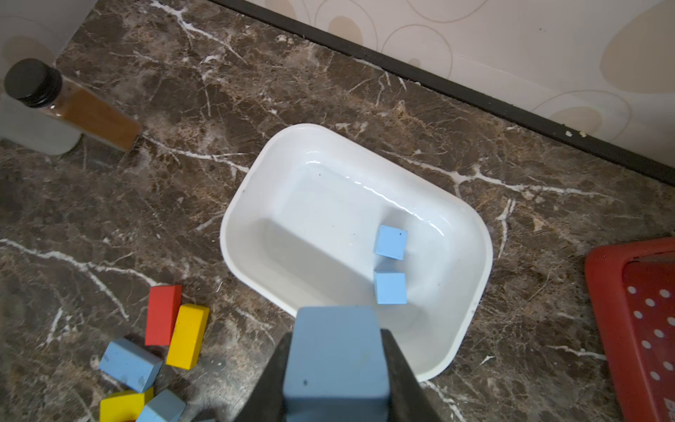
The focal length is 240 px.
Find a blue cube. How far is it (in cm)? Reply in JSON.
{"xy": [390, 282], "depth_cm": 24.7}
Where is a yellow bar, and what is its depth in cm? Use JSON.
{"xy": [191, 321], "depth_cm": 26.8}
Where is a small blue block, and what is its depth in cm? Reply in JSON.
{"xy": [130, 364], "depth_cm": 26.2}
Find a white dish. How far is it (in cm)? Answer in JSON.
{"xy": [320, 191], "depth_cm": 29.7}
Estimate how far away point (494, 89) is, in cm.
32.5
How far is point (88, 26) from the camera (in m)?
0.37
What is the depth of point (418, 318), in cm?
26.5
